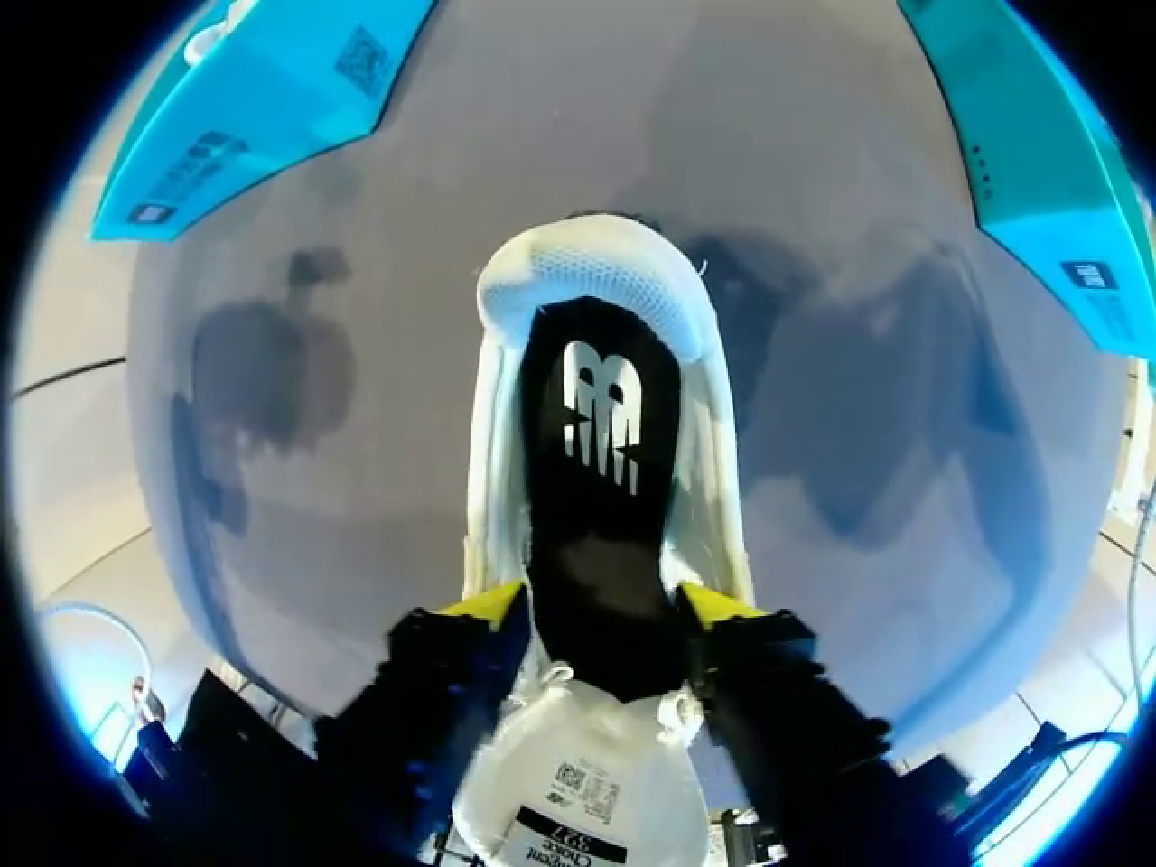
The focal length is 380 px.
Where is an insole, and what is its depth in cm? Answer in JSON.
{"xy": [600, 378], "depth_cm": 13.6}
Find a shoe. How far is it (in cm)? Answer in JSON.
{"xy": [604, 465], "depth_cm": 14.6}
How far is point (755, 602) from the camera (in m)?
0.206
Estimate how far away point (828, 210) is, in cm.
14.8
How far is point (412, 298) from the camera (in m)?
0.171
